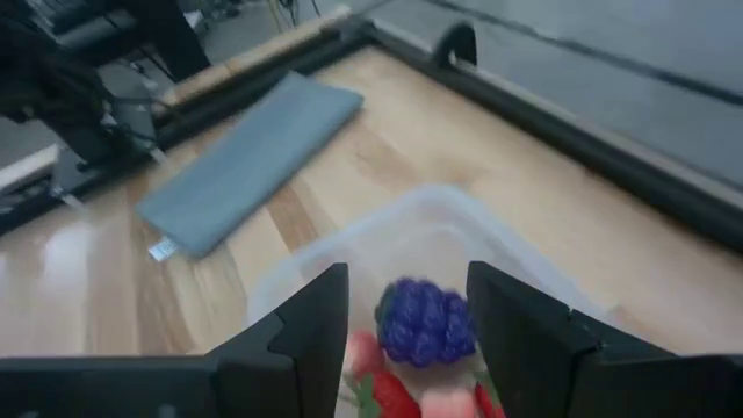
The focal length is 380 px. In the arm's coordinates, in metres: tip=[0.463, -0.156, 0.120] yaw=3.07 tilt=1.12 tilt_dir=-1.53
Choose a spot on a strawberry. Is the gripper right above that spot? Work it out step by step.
Strawberry: at (386, 401)
Spot straight below the gripper: (441, 395)
Error right in the picture ≈ -0.023 m
Error up in the picture ≈ -0.010 m
Picture right, in the arm's axes = (cos(yaw), sin(yaw)) = (cos(3.07), sin(3.07)) = (-0.997, 0.072)
Picture up, in the arm's axes = (-sin(yaw), cos(yaw)) = (-0.072, -0.997)
Move = error right · picture right + error up · picture up = -0.023 · (-0.997, 0.072) + (-0.010) · (-0.072, -0.997) = (0.024, 0.008) m
Target = tip + move = (0.463, -0.156) + (0.024, 0.008) = (0.487, -0.148) m
Length of the move = √(0.024² + 0.008²) = 0.025 m
Lined up (within 0.02 m)? 0.025 ≥ 0.02, so no
